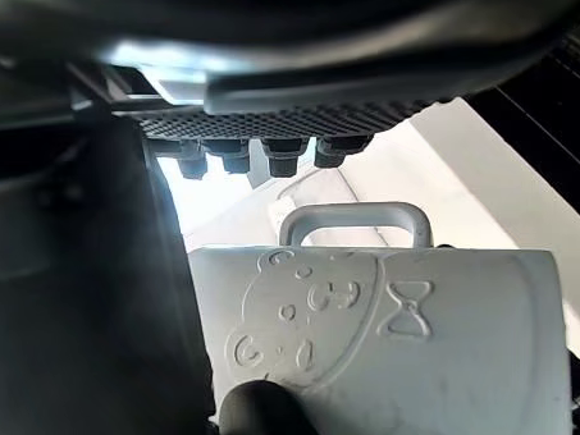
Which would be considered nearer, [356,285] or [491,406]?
[491,406]

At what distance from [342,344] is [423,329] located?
19 mm

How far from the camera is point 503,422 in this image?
0.08 metres

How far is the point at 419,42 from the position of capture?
5.4cm

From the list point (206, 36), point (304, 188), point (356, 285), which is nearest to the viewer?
point (206, 36)

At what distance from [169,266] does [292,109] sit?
3.3 cm

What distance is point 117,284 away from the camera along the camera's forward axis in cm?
5.2

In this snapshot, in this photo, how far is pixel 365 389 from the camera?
0.280 ft

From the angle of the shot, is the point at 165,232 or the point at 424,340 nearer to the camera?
the point at 165,232

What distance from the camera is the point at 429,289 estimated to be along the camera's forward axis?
0.09 metres

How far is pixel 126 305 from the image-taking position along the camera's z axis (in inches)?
2.08

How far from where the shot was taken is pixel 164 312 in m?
0.06

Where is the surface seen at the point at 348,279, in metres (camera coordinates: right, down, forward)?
(0.015, 0.017, 0.102)

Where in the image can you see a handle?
(355, 221)

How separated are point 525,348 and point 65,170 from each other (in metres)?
0.09

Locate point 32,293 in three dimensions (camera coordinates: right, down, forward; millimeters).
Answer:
(-32, 10, 46)

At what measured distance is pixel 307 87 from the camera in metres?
0.06

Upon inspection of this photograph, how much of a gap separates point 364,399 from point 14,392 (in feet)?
0.22
